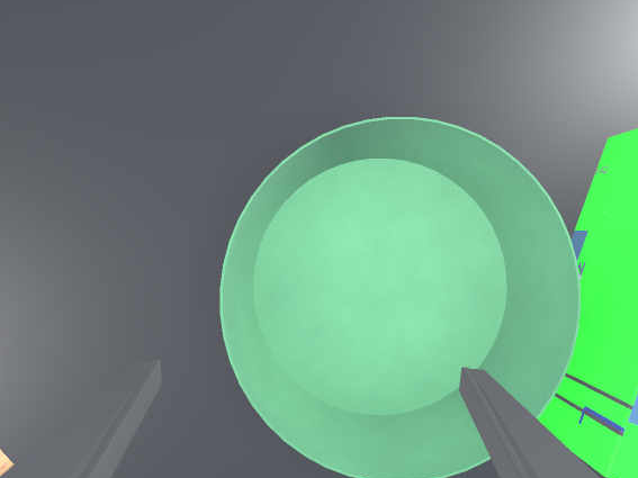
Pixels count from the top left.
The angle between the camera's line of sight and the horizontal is 87°.
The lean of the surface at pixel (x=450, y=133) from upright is 4°.
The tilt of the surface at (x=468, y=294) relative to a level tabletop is 0°.
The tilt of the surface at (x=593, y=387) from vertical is 0°.
